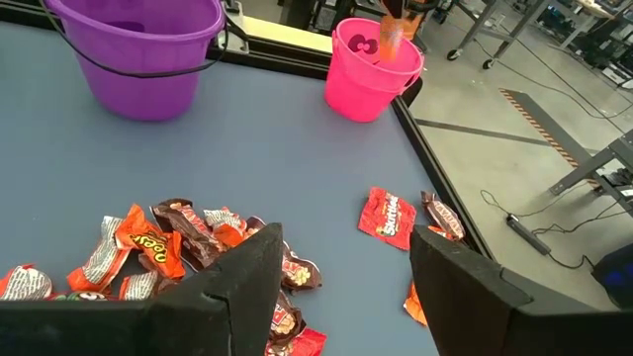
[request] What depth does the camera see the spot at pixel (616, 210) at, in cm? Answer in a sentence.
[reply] The spot at pixel (616, 210) appears at a camera distance of 250.9 cm.
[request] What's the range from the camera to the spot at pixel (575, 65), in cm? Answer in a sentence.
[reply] From the lens, the spot at pixel (575, 65) is about 521.9 cm away.
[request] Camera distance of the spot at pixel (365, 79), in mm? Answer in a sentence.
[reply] In this image, the depth of the spot at pixel (365, 79) is roughly 473 mm.
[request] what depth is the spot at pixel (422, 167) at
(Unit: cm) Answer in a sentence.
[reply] The spot at pixel (422, 167) appears at a camera distance of 53.5 cm.
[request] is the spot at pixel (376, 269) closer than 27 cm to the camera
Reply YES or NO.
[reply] NO
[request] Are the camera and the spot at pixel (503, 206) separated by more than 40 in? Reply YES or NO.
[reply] YES
